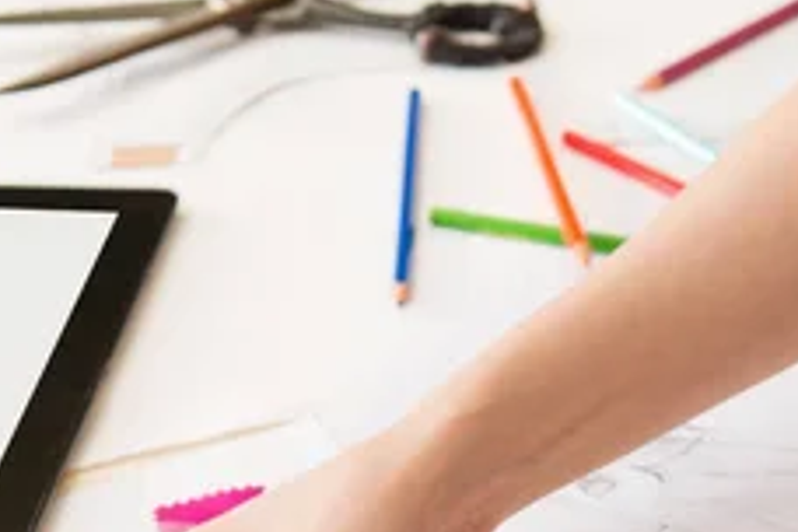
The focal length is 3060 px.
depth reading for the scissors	1.40 meters
